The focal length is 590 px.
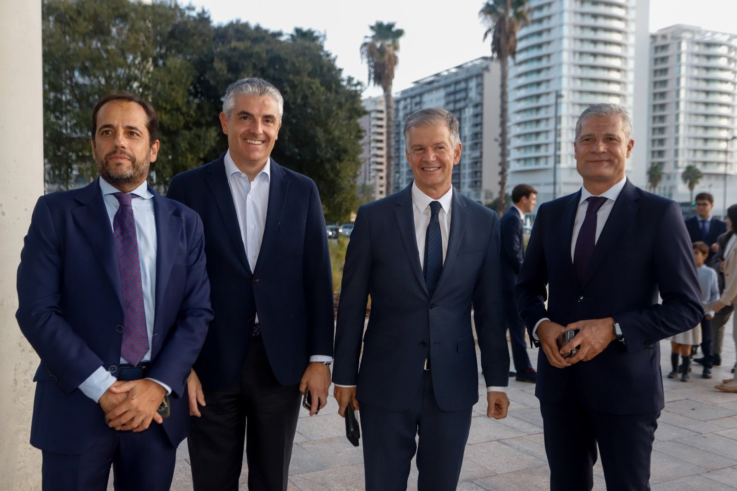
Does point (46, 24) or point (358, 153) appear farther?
point (358, 153)

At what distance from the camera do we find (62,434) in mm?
2045

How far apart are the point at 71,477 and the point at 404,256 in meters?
1.47

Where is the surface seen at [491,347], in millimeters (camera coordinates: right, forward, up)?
(529, 2543, -438)

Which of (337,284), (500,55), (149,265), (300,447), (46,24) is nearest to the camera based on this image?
(149,265)

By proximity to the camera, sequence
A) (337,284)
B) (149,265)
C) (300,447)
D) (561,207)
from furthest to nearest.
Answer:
(337,284), (300,447), (561,207), (149,265)

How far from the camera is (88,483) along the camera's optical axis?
6.73ft

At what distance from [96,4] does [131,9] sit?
112cm

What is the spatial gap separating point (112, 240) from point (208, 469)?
115 cm

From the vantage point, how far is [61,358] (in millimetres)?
1975

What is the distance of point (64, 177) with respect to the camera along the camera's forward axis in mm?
18031

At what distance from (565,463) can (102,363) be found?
6.31 feet

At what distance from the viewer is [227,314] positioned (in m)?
2.58

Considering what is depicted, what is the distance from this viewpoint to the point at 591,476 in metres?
2.61

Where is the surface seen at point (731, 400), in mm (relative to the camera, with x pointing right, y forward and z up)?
(3564, 5793, -1521)

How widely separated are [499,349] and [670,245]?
2.62ft

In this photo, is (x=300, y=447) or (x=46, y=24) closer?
(x=300, y=447)

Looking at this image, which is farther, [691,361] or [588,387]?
[691,361]

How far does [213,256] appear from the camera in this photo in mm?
2600

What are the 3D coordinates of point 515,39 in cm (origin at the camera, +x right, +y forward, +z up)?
(732, 2944, 1028)

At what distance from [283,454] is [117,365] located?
3.07ft

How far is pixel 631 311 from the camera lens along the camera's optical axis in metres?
2.37

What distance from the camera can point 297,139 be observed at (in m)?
20.0
